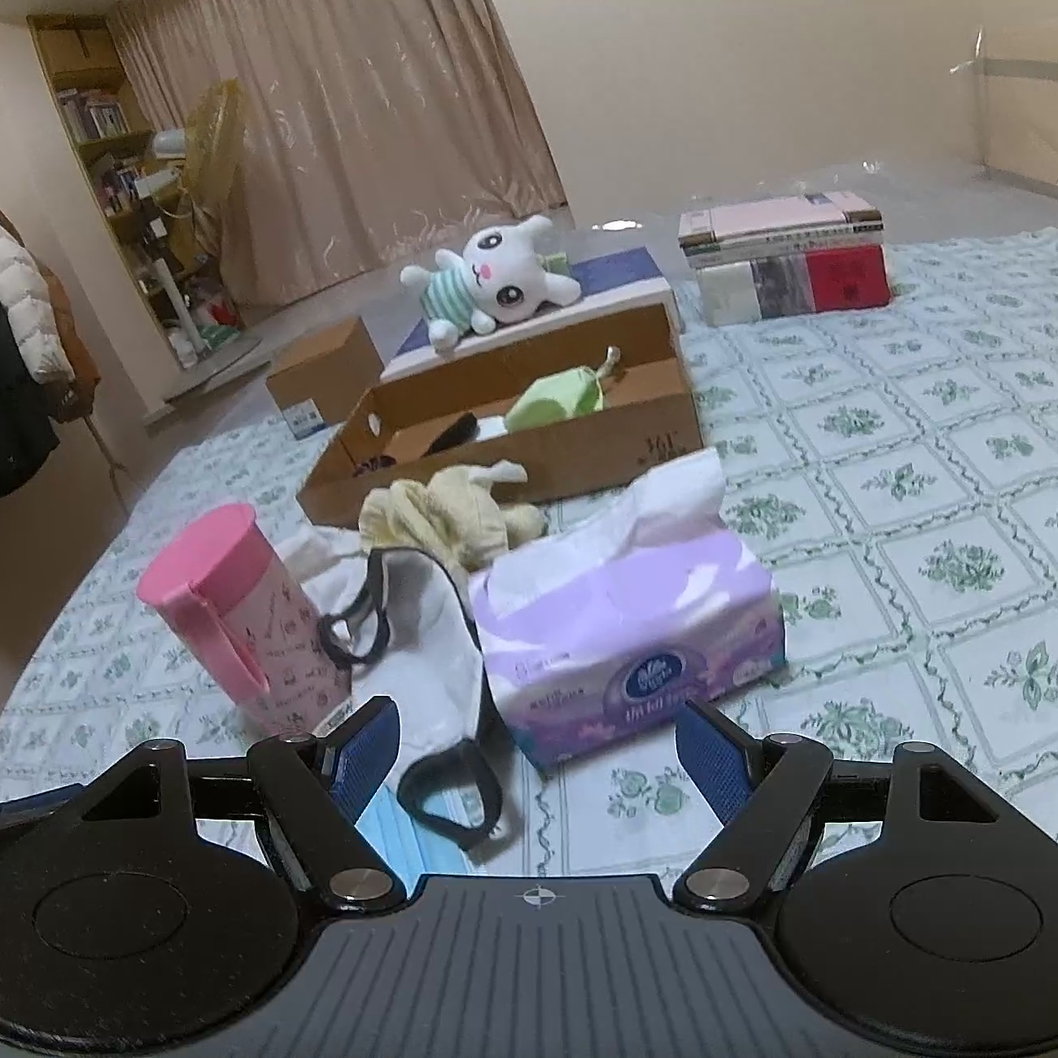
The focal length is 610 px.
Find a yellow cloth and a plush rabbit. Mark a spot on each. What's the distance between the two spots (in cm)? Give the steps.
Yellow cloth: at (450, 513), depth ≈ 36.2 cm
Plush rabbit: at (491, 277), depth ≈ 62.8 cm
Difference across the image ≈ 29.0 cm
Depth difference = 62.8 - 36.2 = 26.6 cm
Distance = sqrt(difference across the image^2 + depth difference^2) = sqrt(29.0^2 + 26.6^2) = 39.4 cm
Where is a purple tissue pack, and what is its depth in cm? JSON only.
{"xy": [628, 644], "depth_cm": 25.3}
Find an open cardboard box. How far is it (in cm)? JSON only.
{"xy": [594, 455], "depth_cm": 43.8}
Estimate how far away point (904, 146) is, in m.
1.103
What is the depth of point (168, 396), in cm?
164.4
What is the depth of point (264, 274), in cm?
207.7
